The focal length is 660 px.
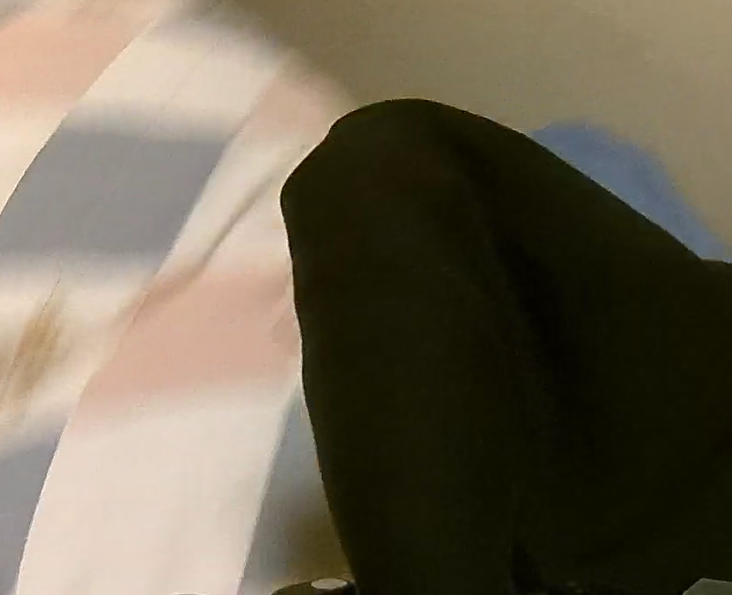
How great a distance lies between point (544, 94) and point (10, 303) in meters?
1.23

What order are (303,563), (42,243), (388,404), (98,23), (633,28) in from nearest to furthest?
(388,404) → (303,563) → (42,243) → (98,23) → (633,28)

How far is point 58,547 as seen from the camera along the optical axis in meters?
0.31

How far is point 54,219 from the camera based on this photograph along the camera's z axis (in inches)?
16.65

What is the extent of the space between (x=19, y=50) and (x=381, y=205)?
0.48 m

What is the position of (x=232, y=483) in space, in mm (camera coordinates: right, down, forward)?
(-80, 106, 370)

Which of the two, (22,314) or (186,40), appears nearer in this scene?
(22,314)

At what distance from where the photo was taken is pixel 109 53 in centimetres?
50.2

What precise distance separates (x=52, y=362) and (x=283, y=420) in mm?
155

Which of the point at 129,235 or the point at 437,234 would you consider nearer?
the point at 437,234

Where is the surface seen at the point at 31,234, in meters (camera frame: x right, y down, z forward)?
(-0.231, -0.049, 0.412)

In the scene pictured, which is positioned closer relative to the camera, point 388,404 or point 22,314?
point 388,404

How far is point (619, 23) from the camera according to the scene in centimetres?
119.7

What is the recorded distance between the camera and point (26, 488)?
0.33 metres

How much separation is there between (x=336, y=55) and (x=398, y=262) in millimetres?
1612

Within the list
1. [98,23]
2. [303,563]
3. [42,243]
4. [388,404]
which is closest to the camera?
[388,404]

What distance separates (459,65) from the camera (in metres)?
1.44

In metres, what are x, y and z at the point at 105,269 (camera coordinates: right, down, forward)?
(-0.181, -0.024, 0.433)

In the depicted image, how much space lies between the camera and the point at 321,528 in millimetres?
372

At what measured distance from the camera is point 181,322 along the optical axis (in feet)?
1.44

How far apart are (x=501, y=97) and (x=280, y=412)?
118.9 cm

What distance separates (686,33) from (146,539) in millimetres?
1276

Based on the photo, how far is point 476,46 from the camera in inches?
55.11
